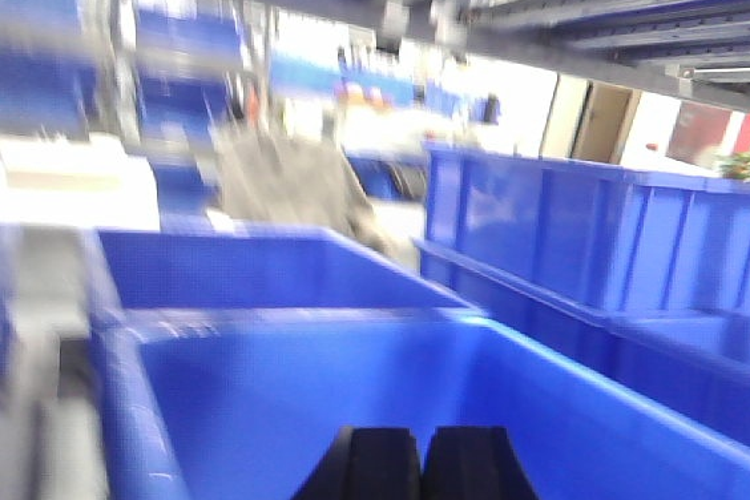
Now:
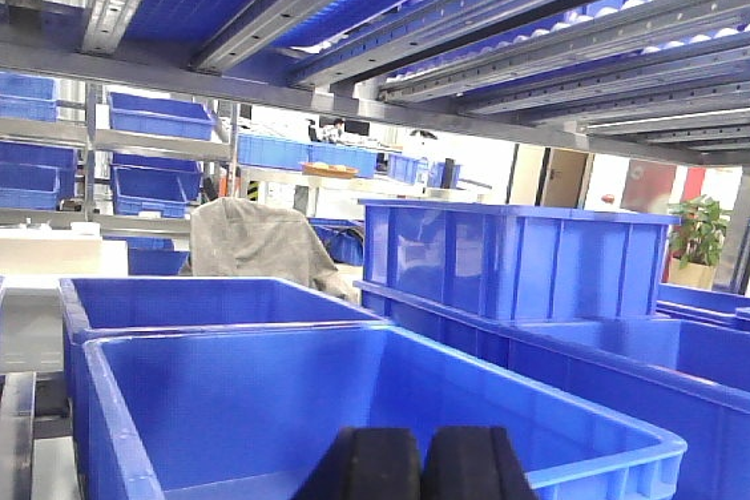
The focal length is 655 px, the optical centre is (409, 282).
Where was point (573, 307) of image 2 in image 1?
[690, 296]
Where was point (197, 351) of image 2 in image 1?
[250, 349]
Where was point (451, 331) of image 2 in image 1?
[538, 318]
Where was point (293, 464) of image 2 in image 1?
hidden
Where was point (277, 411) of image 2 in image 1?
[343, 420]
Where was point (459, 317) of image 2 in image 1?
[553, 301]
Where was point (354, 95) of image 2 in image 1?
[432, 14]
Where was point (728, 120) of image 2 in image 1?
out of view
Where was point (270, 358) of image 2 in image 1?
[340, 357]
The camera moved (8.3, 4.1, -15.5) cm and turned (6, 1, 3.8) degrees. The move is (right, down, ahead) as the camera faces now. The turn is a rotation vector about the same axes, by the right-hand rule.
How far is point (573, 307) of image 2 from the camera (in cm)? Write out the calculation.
Match in image 1: (690, 296)
Lens distortion: small
Without the rotation = (690, 296) rotated by (-6, -1, -3.8) degrees = (681, 346)
Parallax in x = 681 - 573 = 108 px
Pixels from centre = 681 - 409 = 272 px
Depth = (focal length * move right - pixels from centre * move ahead) / parallax = (655 * 8.3 - 272 * (-15.5)) / 108 = (5436.5 - (-4216)) / 108 = 9652.5 / 108 = 89.4 cm
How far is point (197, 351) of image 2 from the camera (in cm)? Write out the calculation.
Match in image 1: (250, 349)
Lens distortion: small
Without the rotation = (250, 349) rotated by (-6, -1, -3.8) degrees = (242, 431)
Parallax in y = 431 - 351 = 80 px
Pixels from centre = 431 - 282 = 149 px
Depth = (focal length * move down - pixels from centre * move ahead) / parallax = (655 * 4.1 - 149 * (-15.5)) / 80 = (2685.5 - (-2309.5)) / 80 = 4995 / 80 = 62.4 cm
